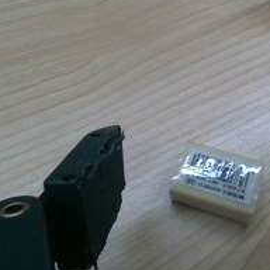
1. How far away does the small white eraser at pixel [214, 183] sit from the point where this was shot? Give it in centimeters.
11.2 centimetres
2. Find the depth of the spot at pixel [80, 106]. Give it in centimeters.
15.7 centimetres
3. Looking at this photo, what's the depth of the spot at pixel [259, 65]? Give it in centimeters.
15.7 centimetres
